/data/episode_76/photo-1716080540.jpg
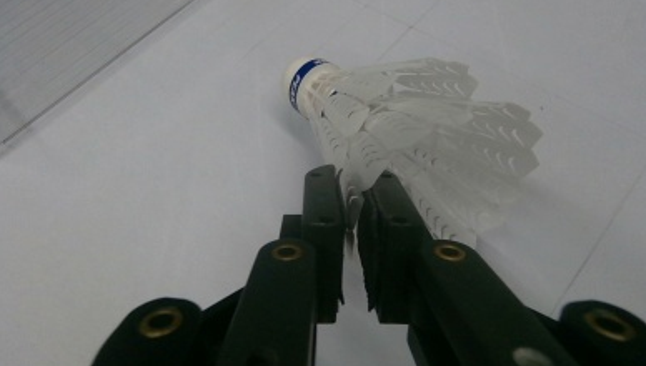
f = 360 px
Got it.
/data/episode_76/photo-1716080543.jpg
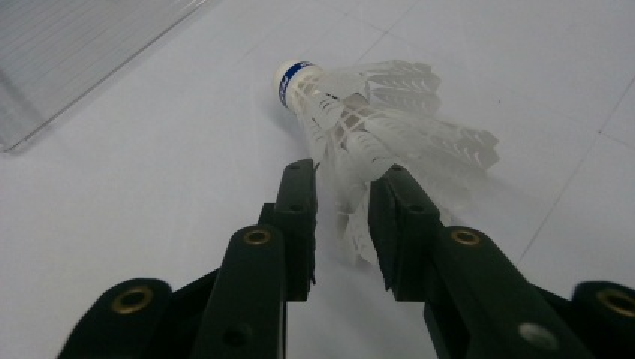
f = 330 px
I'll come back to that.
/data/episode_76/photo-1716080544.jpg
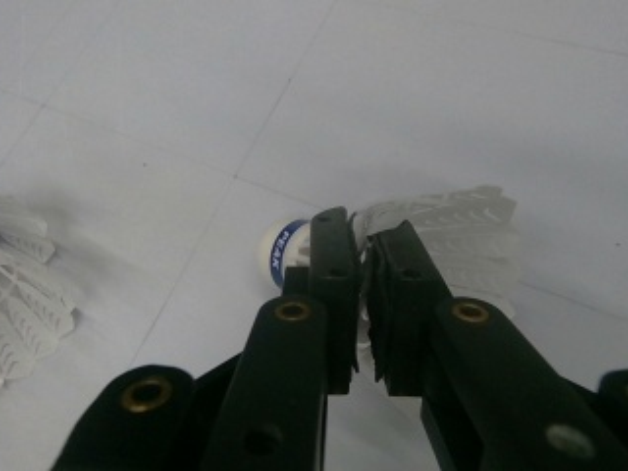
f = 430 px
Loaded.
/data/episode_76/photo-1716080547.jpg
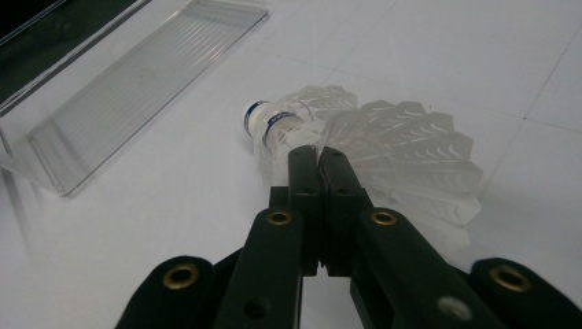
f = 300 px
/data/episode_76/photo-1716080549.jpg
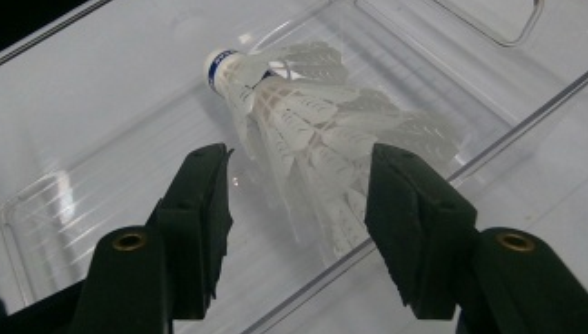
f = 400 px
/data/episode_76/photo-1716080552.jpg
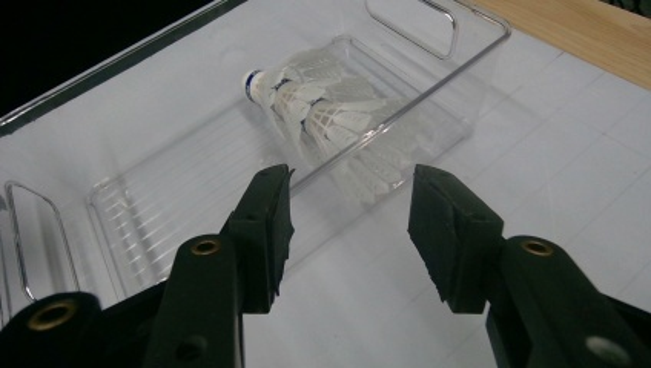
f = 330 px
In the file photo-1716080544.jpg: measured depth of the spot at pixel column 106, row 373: 0.16 meters
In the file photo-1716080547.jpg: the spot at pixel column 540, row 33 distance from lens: 0.18 meters
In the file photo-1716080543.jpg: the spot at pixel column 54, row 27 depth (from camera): 0.23 meters
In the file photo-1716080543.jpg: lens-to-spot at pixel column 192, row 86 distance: 0.20 meters
